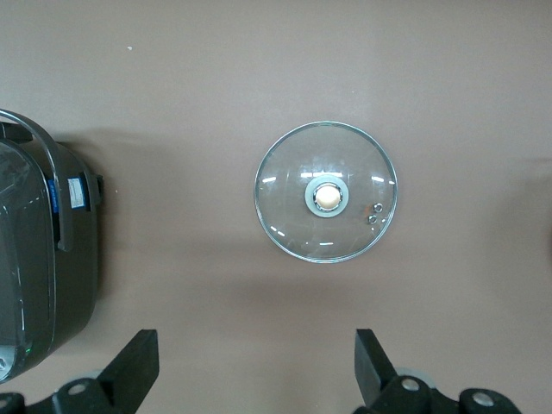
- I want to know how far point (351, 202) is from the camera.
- Point (351, 202) has a depth from the camera of 0.568 meters.
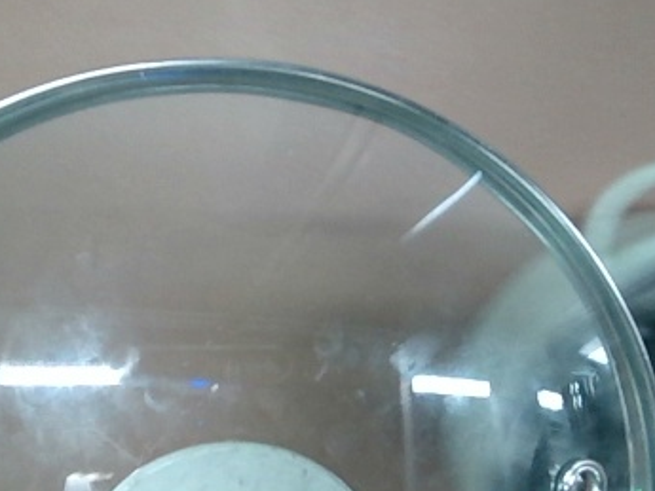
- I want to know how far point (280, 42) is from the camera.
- Point (280, 42) has a depth from the camera of 0.447 meters.
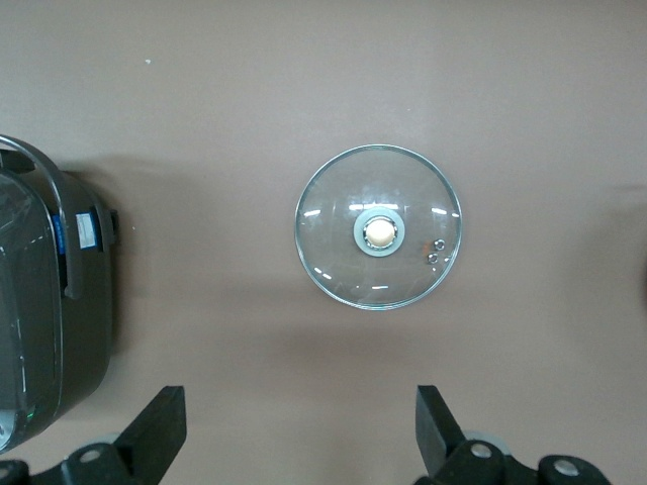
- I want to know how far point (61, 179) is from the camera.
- Point (61, 179) has a depth from the camera of 0.459 meters.
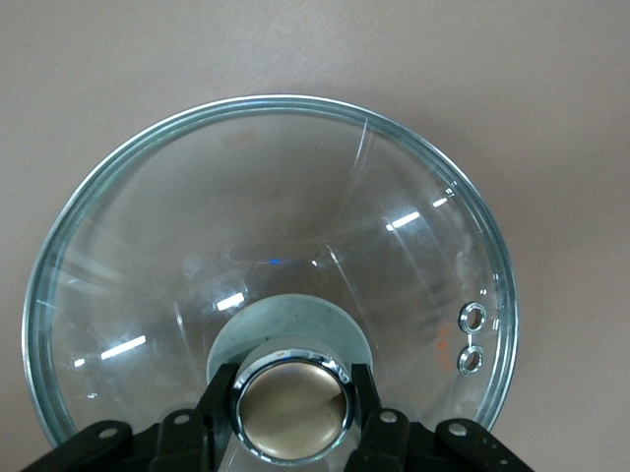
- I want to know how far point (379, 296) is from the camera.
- Point (379, 296) has a depth from the camera of 0.187 meters.
